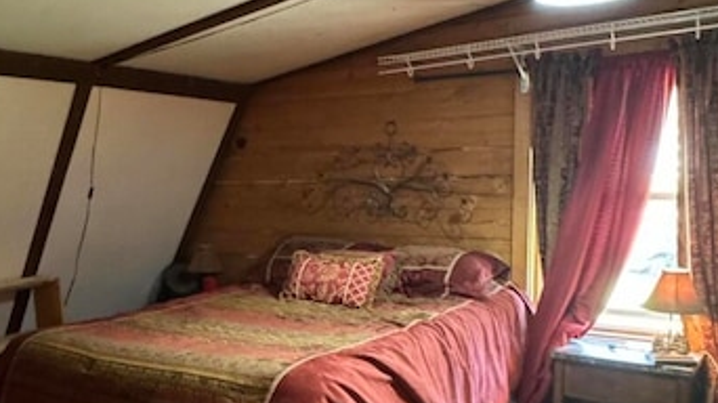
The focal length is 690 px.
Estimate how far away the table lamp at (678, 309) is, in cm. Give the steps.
Endpoints: (666, 269), (685, 354)
Physical size ≈ 34.8 cm
Size in the image = √((685 - 666)² + (354 - 269)²) = 87 px
Distance = focal length · physical size / size in the image = 690 · 34.8 / 87 = 276.0 cm
